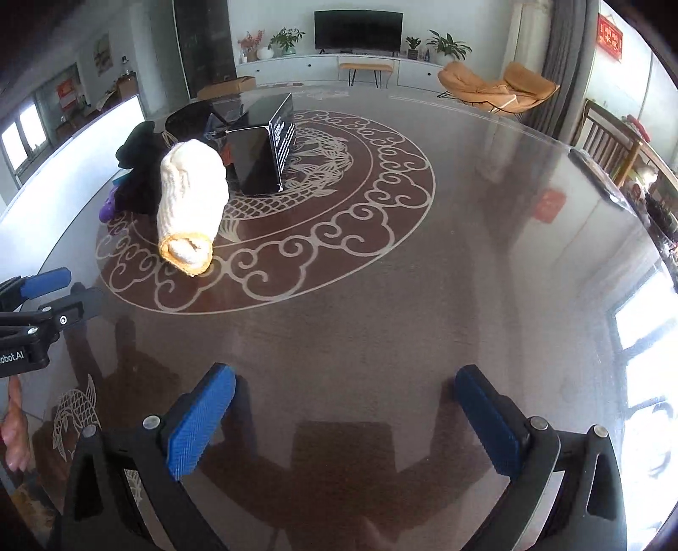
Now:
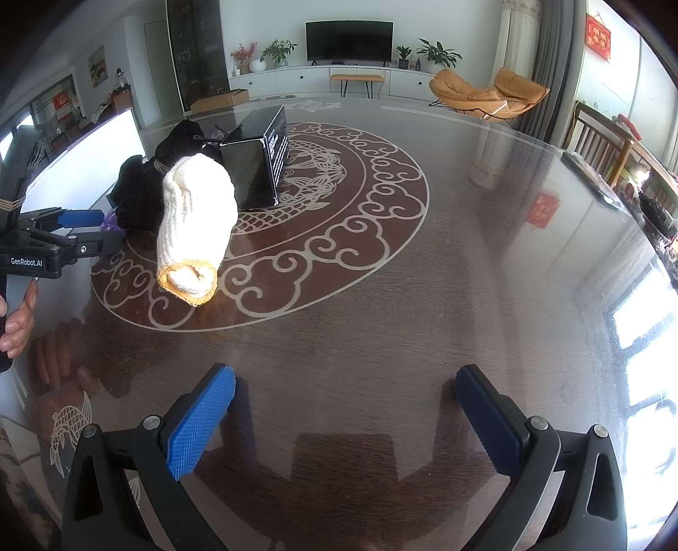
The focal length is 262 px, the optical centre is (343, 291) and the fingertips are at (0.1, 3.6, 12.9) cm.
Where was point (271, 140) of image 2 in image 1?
[277, 127]
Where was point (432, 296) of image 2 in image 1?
[436, 284]
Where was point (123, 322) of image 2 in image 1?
[129, 305]
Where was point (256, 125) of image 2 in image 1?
[262, 112]
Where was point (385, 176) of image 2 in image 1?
[392, 165]
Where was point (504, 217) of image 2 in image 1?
[510, 211]
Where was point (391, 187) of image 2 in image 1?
[397, 176]
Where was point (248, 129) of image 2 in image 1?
[254, 116]
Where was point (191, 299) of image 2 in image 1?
[189, 269]
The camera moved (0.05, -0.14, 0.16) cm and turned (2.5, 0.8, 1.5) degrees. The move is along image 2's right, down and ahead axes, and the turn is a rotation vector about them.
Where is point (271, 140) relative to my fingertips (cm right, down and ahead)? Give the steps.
Match in image 1: (277, 127)
Lens distortion: too large to triangulate
Depth by eye ≈ 16.0 cm
Right of the camera ≈ -5.2 cm
Down from the camera ≈ -10.9 cm
Offset = (right, down, depth) - fingertips = (-5.2, -10.9, 16.0) - (0.1, 3.6, 12.9) = (-5.3, -14.5, 3.1) cm
Between the fingers? no
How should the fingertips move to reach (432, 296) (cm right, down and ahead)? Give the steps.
Match in image 1: (436, 284)
Lens distortion: small
Without the rotation = (436, 284) rotated by (-2.5, -0.8, -1.5) degrees = (432, 293)
Parallax in y = 293 - 296 = -3 px, too small to triangulate
Depth by eye ≈ 13.9 cm
Right of the camera ≈ 4.9 cm
Down from the camera ≈ 0.3 cm
Offset = (right, down, depth) - fingertips = (4.9, 0.3, 13.9) - (0.1, 3.6, 12.9) = (4.8, -3.3, 1.0) cm
Between the fingers? no
